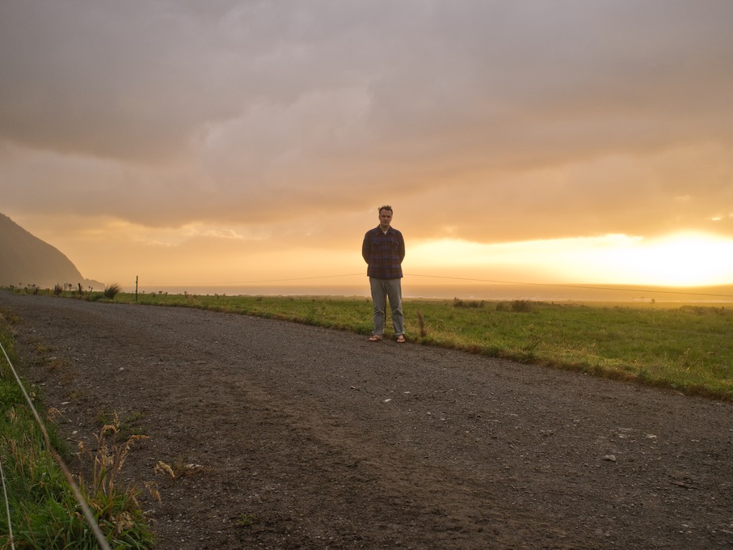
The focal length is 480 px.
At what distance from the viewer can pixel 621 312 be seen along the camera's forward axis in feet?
98.0

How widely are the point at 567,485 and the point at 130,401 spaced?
196 inches

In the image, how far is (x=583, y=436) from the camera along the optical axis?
4993 millimetres

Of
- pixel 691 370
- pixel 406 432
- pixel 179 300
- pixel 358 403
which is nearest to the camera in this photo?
pixel 406 432

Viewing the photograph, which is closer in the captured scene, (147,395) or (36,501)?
(36,501)

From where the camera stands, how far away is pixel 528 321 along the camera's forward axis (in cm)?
2132

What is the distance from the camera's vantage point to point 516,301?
107 ft

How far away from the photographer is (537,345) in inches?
420

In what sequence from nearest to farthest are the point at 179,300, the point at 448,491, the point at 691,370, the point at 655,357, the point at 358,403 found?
the point at 448,491 → the point at 358,403 → the point at 691,370 → the point at 655,357 → the point at 179,300

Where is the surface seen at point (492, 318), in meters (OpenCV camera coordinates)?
(5.65, 1.96, 21.80)

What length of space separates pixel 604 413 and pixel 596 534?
2942 millimetres

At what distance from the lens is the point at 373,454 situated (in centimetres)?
435

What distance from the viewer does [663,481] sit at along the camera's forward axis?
400 cm

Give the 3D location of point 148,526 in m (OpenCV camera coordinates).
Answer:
(-1.45, 1.67, 3.19)

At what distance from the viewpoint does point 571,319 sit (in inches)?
924

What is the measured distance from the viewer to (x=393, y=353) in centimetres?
927

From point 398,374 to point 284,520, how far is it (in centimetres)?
433

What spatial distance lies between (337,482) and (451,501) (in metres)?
0.89

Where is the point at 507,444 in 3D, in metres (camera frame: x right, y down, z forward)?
(1.37, 1.66, 4.74)

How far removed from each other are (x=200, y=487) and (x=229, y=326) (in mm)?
9204

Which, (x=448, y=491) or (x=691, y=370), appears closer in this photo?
(x=448, y=491)

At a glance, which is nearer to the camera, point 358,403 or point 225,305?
point 358,403

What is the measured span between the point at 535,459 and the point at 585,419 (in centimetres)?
152
